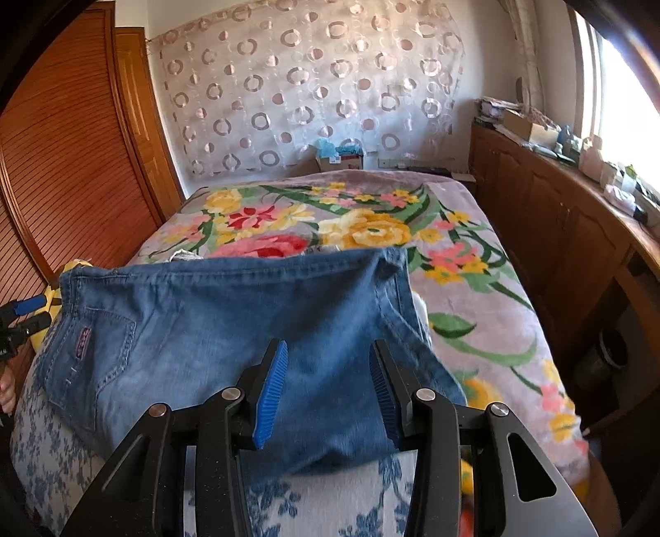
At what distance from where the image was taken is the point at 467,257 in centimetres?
66.5

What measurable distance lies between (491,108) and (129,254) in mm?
2308

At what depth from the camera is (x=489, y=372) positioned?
16.42 inches

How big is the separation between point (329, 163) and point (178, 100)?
1382mm

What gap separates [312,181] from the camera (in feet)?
3.73

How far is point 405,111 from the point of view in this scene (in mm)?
1488

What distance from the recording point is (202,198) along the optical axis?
112.5 cm

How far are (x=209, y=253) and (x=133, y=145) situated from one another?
33.24 inches

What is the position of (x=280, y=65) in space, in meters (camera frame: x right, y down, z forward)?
(-0.290, -1.568, 1.348)

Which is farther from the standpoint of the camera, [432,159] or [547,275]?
[432,159]

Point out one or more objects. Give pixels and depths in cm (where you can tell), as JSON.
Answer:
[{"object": "floral blanket", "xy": [372, 231], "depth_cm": 79.2}, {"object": "blue-flowered white sheet", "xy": [331, 499]}, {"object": "wooden cabinet", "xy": [548, 215]}]

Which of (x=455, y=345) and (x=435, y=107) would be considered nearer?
(x=455, y=345)

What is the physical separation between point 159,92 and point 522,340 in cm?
265.6

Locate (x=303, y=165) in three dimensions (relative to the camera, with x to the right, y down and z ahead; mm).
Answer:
(-139, -944, 1855)

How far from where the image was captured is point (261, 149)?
179.4 cm

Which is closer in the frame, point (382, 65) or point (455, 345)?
point (455, 345)

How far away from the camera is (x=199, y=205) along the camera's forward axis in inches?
42.09

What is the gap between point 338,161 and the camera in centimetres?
161.7
